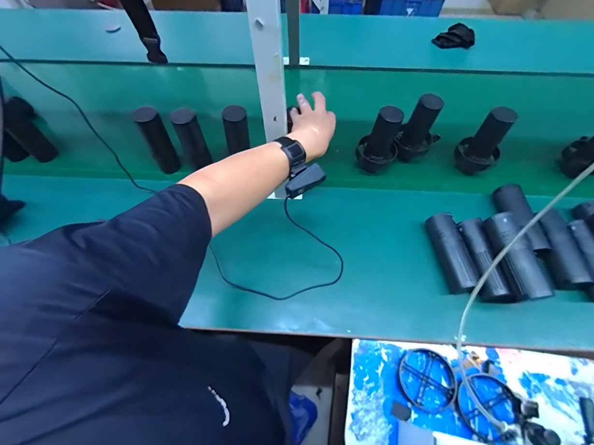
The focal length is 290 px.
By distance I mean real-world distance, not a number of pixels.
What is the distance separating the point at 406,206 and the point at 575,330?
1.317 feet

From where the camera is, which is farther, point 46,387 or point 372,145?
point 372,145

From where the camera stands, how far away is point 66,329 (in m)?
0.183

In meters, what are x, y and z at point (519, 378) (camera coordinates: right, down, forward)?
(0.412, 0.288, 0.528)

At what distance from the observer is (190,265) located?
1.208 feet

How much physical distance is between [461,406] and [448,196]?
1.487 feet

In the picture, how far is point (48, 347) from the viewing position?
0.561 feet

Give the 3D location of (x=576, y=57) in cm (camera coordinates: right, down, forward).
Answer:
(97.9, -58.0, 100.0)

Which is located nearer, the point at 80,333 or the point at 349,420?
the point at 80,333

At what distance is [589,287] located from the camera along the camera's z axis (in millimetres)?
570

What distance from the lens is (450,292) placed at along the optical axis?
0.584 meters

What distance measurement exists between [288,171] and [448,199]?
1.488ft

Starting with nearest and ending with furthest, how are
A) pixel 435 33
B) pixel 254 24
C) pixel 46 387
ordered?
pixel 46 387
pixel 254 24
pixel 435 33

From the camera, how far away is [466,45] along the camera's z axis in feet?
3.322

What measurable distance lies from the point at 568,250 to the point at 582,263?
0.042 meters

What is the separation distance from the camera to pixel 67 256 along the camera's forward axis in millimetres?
211

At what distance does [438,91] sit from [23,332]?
1091mm

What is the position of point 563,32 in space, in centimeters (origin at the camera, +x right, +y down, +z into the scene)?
(104.4, -74.6, 111.6)

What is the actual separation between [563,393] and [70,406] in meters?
0.729

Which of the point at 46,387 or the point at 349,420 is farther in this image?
the point at 349,420

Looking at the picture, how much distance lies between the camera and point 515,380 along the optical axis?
525 millimetres

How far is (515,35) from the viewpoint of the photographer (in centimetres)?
104.3

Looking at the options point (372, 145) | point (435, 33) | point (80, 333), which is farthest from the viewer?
point (435, 33)
